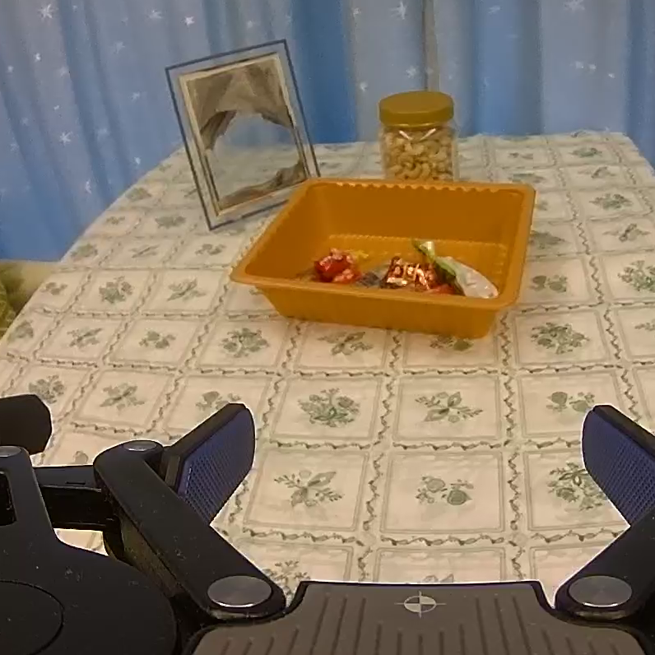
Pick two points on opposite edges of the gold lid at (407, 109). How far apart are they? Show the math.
Real span ≈ 9.3 cm
Edges: (378, 109), (453, 109)
Span in the image = 453 − 378 = 75 px
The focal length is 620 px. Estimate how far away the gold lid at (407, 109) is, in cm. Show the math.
Depth = focal length × real span / span in the image = 620 × 9.3 / 75 = 76.9 cm
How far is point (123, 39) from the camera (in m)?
0.995
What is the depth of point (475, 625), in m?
0.053
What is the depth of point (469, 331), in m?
0.564
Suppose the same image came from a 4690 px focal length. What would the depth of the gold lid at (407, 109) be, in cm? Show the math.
Depth = focal length × real span / span in the image = 4690 × 9.3 / 75 = 581.6 cm
